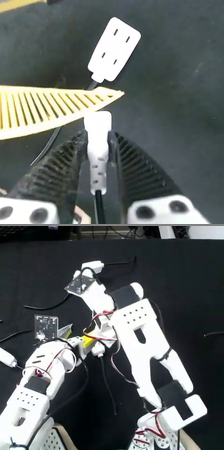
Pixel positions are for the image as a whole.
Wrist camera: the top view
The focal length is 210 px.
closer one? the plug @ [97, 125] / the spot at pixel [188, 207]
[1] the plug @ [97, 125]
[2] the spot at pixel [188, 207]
2
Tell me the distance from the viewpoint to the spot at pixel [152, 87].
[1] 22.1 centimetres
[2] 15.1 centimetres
1
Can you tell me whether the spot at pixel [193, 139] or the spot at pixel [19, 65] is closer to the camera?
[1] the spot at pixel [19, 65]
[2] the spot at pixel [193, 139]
1
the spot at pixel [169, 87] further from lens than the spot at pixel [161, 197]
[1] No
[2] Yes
2
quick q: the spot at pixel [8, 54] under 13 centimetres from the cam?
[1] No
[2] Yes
1
